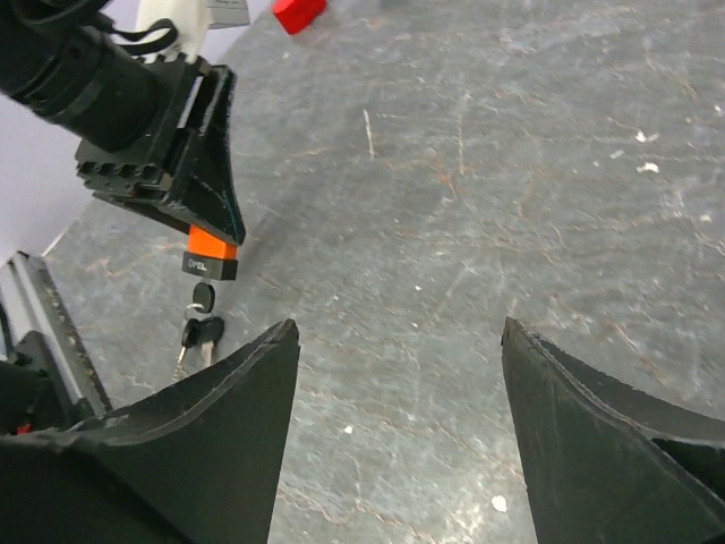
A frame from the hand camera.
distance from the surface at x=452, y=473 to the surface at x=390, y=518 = 4.1 centimetres.
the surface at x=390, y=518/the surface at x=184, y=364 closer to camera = The surface at x=390, y=518.
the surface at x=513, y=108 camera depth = 34.9 centimetres.
